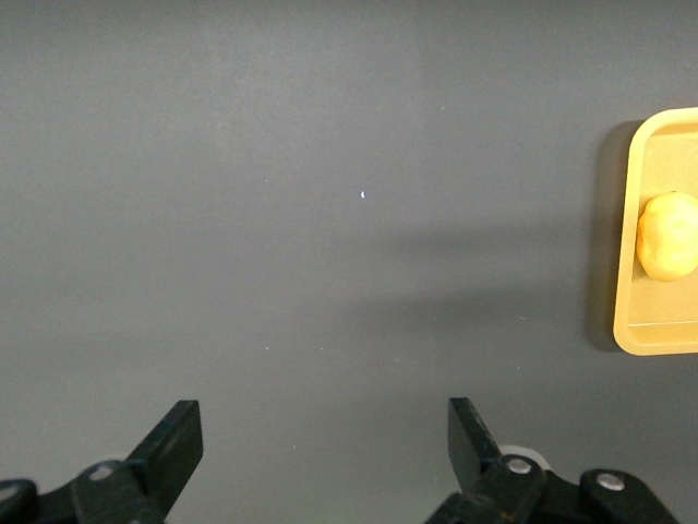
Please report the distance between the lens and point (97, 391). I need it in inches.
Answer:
It's about 21.5 in away.
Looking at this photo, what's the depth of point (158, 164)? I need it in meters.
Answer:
Around 0.465 m.
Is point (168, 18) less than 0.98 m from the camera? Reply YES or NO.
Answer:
YES
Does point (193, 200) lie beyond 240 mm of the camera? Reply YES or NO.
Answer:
YES
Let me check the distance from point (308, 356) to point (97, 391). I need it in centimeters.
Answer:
Roughly 28.2 cm.
